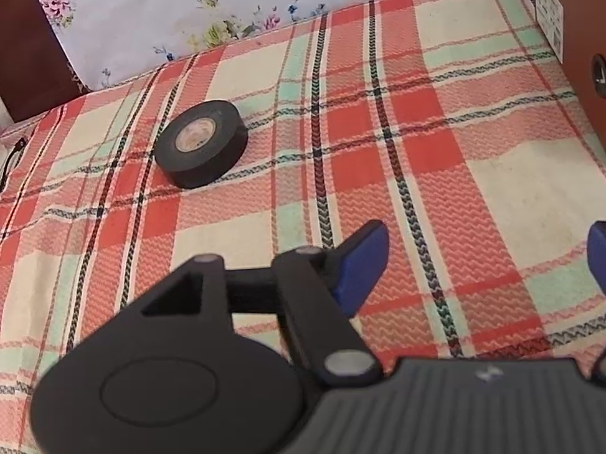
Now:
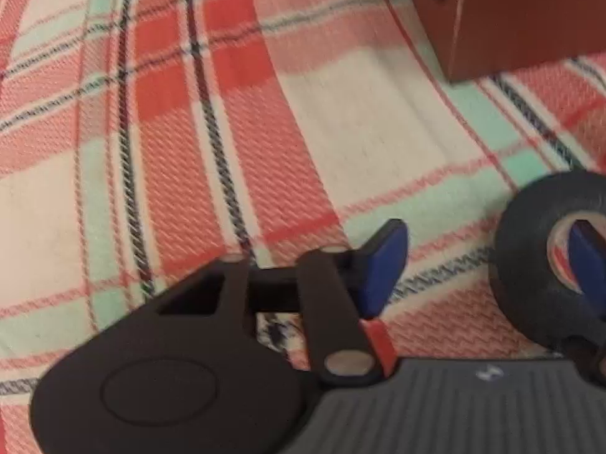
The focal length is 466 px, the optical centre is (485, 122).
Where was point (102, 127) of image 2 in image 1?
[299, 194]
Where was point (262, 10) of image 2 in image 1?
[446, 105]
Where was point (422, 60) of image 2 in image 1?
[589, 147]
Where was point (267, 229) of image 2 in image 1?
[458, 283]
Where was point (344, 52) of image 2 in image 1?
[522, 142]
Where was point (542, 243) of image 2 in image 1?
out of view
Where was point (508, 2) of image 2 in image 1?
out of view
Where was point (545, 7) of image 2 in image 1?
out of view
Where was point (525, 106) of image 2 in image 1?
out of view
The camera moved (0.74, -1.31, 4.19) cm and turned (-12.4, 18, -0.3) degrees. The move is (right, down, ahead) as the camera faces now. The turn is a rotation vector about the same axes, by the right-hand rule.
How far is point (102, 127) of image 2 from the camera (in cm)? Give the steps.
Same point in image 1: (299, 194)
Lens distortion: too large to triangulate
Depth by eye ≈ 18.2 cm
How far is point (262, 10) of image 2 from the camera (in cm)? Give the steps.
Same point in image 1: (446, 105)
Lens distortion: too large to triangulate
Depth by eye ≈ 24.6 cm
